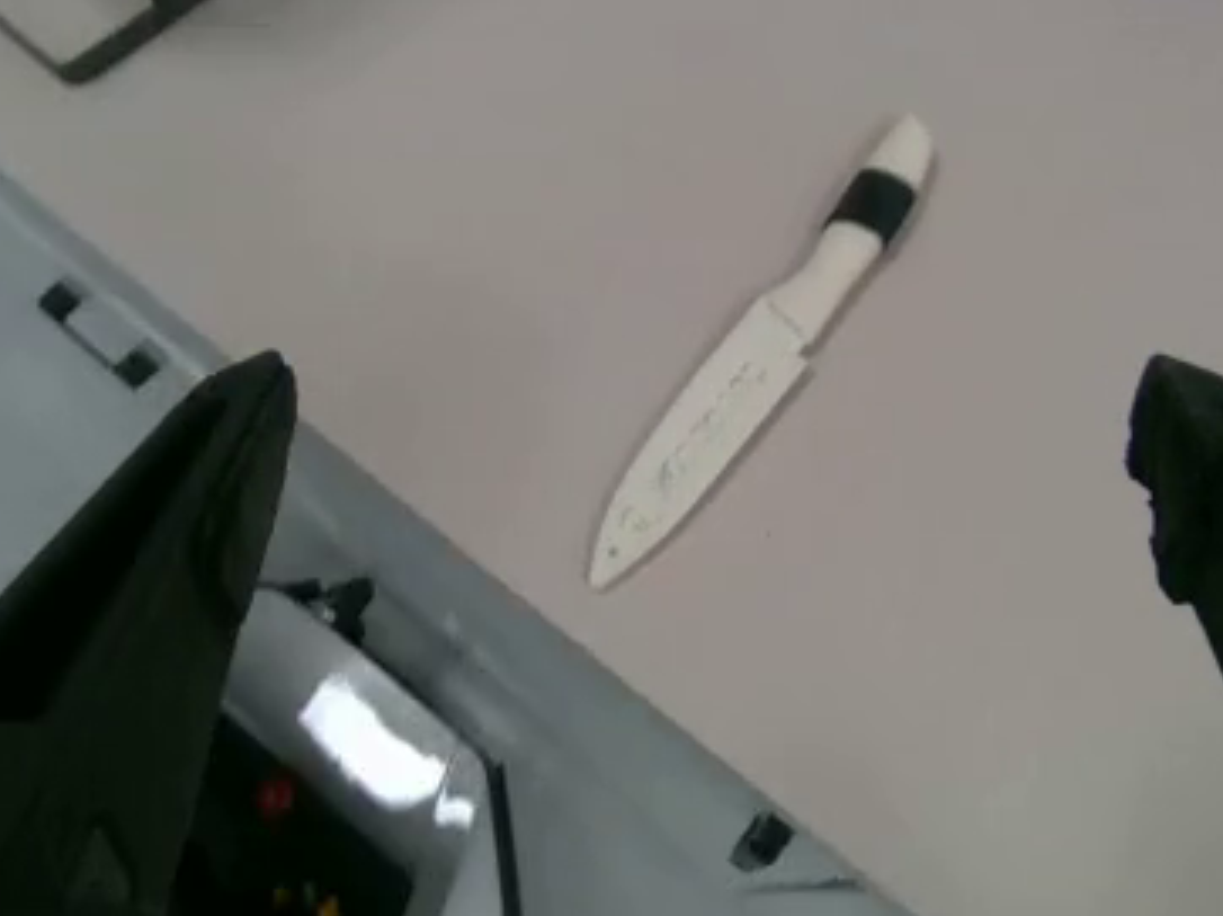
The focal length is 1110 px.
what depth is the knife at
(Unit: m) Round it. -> It's 0.33 metres away.
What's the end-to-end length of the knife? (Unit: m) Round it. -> It comes to about 0.18 metres.
